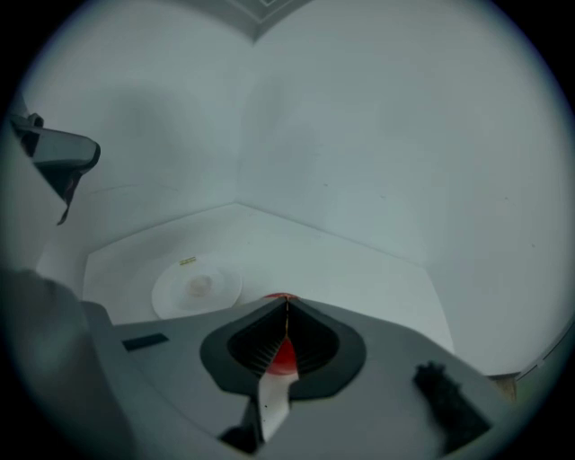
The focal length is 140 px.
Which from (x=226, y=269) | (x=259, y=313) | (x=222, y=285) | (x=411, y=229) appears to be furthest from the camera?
(x=411, y=229)

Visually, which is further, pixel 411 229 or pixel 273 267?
pixel 411 229

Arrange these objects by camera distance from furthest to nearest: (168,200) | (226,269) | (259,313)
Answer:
(168,200)
(226,269)
(259,313)

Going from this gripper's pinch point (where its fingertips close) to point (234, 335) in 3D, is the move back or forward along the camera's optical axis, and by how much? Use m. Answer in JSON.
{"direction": "back", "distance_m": 0.053}

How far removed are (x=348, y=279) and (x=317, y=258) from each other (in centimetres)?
8.6

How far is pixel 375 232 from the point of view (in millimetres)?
373

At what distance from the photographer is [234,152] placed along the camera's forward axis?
0.531 metres

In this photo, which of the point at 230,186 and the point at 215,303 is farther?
the point at 230,186

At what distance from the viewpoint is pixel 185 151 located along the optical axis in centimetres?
36.3

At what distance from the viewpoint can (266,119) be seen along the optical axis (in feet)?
1.396

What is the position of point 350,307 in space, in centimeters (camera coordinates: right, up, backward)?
(10.7, -13.5, -20.4)

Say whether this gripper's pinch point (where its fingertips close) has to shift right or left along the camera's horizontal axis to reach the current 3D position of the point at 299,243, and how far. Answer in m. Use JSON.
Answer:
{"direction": "right", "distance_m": 0.036}

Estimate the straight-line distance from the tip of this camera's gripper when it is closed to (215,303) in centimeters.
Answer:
14.5

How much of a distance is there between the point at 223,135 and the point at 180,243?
0.447m

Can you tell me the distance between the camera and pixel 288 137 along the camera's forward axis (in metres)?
0.412

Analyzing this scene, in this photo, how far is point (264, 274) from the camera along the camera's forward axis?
0.836 feet

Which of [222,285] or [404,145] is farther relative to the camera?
[404,145]

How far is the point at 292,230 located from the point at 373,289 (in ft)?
0.900

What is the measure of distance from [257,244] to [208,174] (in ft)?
1.219

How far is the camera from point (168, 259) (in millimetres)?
240

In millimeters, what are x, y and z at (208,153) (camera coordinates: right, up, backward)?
(-307, 293, -437)

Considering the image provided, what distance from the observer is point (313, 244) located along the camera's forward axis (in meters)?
0.366

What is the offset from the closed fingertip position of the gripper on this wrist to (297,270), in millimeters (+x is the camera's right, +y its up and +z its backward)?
(25, -33, -168)

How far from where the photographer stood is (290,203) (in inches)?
19.28

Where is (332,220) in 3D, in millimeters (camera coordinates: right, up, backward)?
(143, 29, -429)

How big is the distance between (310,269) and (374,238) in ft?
0.802

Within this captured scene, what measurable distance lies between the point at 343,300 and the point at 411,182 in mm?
349
